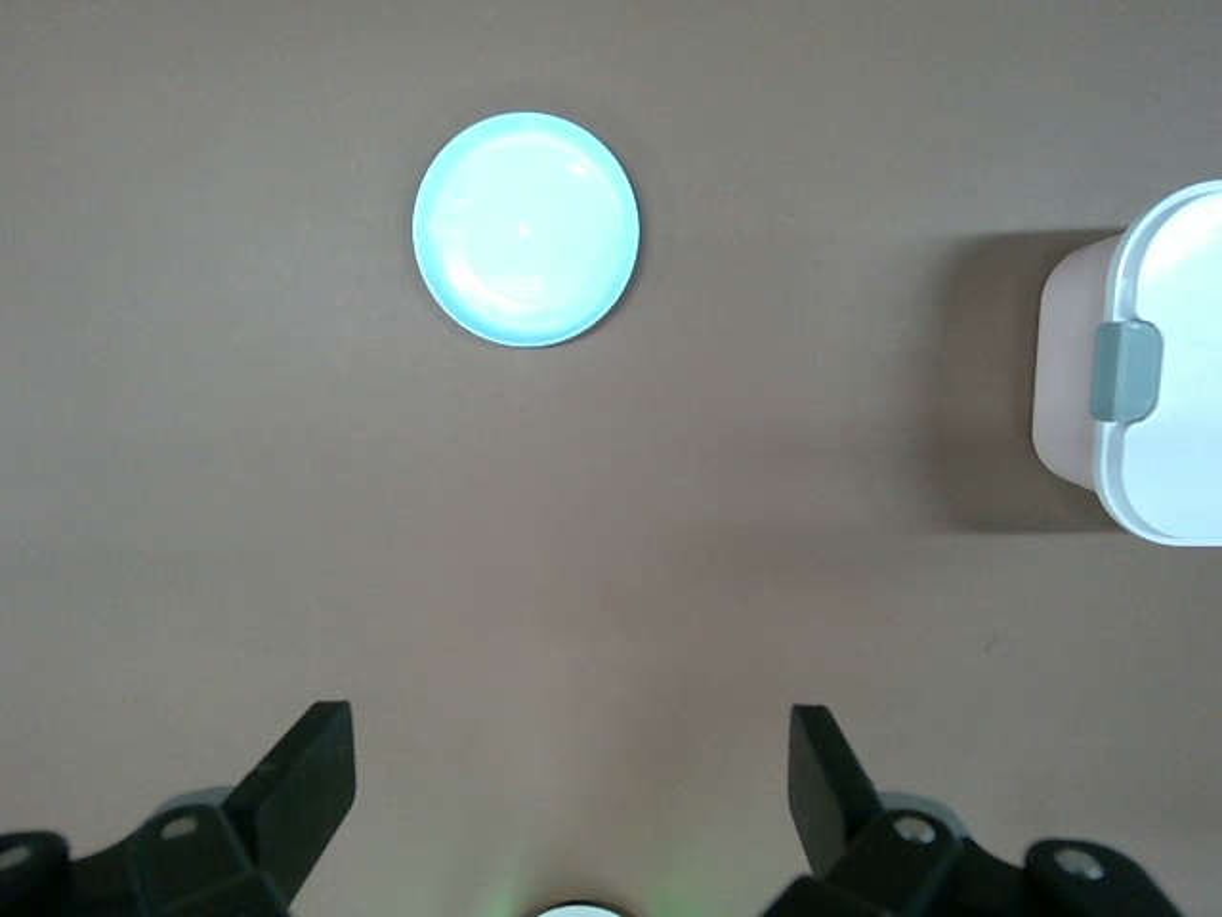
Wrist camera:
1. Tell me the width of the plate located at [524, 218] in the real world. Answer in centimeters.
About 18.5 centimeters
